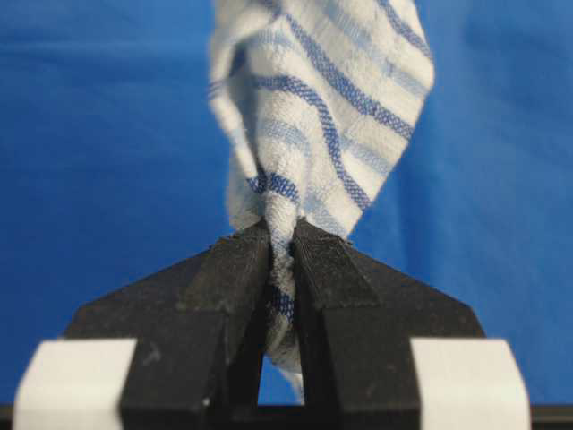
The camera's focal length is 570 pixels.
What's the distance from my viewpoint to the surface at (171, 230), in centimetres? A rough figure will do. 37 cm.
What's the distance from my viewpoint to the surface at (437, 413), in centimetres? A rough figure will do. 7 cm.
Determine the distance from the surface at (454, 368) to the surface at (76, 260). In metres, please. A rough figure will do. 0.33 m.
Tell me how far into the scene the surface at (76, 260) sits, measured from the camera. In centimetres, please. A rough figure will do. 36 cm.
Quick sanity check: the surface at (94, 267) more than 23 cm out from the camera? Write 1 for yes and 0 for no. 1
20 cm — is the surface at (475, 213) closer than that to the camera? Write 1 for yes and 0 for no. 0
